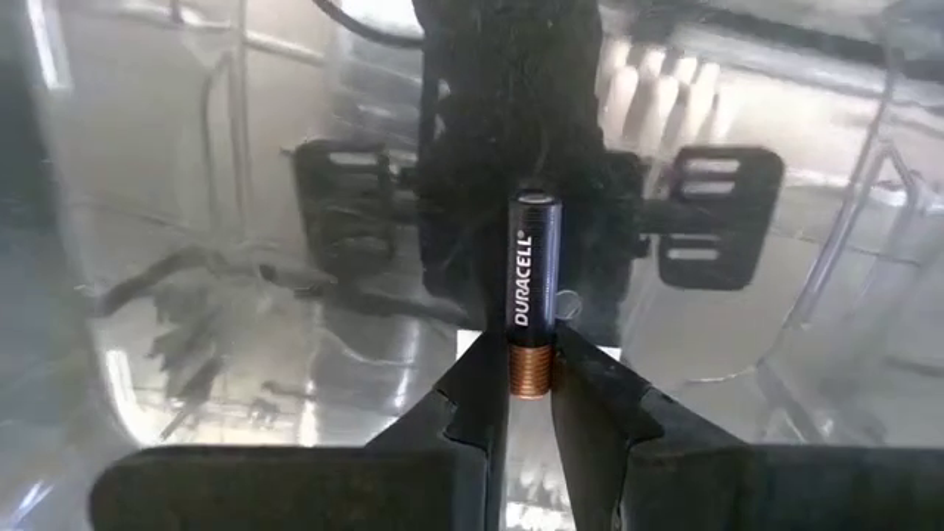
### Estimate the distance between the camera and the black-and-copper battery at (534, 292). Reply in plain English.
The black-and-copper battery at (534, 292) has a depth from the camera of 9.3 centimetres.

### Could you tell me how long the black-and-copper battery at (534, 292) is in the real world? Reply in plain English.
Lengthwise, the black-and-copper battery at (534, 292) comes in at around 4.3 centimetres.

